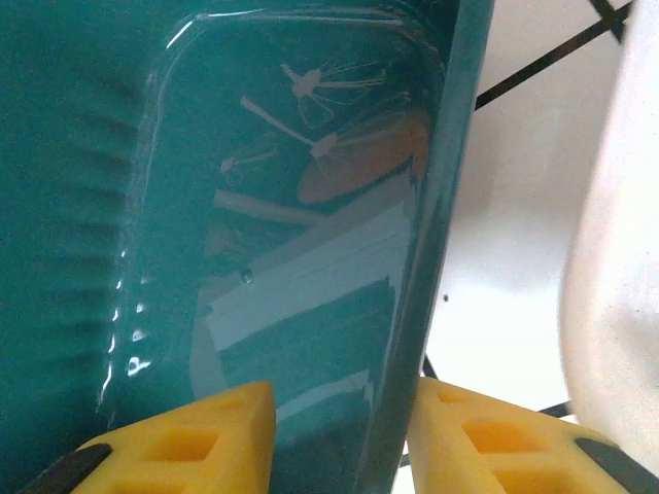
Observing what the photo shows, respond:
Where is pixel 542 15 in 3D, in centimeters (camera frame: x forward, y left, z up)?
(12.9, -6.8, 7.6)

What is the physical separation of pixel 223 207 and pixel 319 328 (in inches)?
2.60

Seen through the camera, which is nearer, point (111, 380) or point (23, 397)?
point (23, 397)

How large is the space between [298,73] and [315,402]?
0.425 ft

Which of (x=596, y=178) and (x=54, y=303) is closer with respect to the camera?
(x=596, y=178)

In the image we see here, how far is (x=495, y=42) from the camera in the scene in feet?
0.442

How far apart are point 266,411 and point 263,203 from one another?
10.1 centimetres

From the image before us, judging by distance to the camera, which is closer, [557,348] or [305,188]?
[557,348]

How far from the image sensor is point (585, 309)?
123 millimetres

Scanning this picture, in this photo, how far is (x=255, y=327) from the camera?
0.547 ft

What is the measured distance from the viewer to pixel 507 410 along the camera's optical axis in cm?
7.2

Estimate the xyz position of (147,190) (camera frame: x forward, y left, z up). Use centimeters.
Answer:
(18.8, 8.4, 2.8)

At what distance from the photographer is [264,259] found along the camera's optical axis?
0.167 metres

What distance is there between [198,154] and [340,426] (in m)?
0.127

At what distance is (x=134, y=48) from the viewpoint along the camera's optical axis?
0.567ft

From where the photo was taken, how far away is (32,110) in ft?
0.474

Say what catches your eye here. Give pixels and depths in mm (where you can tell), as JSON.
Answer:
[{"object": "white tray", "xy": [619, 267], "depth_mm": 119}, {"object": "dark teal tray", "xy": [432, 237]}]

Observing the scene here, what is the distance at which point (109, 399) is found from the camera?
0.616ft
